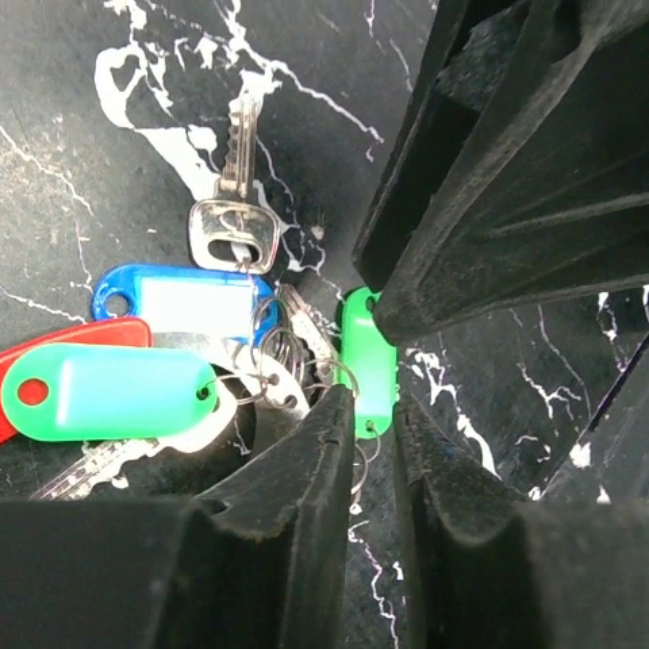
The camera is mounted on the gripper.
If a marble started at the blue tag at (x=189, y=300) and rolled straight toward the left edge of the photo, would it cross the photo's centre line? no
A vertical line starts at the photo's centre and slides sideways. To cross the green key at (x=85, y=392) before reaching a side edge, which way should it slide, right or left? left
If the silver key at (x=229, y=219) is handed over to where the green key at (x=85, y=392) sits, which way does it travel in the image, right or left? left
